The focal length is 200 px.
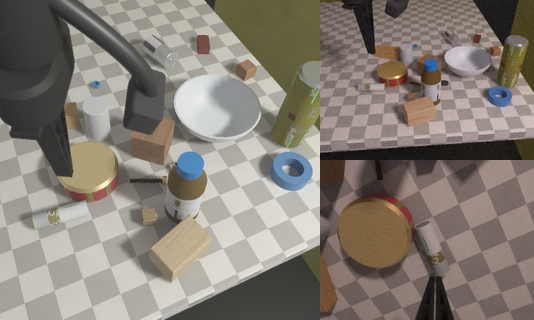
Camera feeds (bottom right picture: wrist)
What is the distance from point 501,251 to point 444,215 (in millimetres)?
87

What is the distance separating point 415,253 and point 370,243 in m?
0.06

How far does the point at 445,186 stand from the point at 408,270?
124 mm

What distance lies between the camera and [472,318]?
0.974ft

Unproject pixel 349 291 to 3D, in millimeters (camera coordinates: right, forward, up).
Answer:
(-114, 296, -75)

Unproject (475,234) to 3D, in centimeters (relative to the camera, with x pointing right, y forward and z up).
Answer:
(6.2, 24.7, 0.6)

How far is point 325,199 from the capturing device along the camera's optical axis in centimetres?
24.6

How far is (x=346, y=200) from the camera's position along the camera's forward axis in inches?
9.60

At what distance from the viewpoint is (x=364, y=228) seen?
8.59 inches

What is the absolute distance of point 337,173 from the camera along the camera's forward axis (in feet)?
0.71

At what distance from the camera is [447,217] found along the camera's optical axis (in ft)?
0.79

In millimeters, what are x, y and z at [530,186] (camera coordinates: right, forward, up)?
(117, 220, 61)

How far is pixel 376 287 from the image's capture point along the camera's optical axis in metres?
0.29

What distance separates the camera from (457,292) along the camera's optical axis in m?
0.28

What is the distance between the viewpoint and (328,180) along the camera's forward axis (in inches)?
8.00
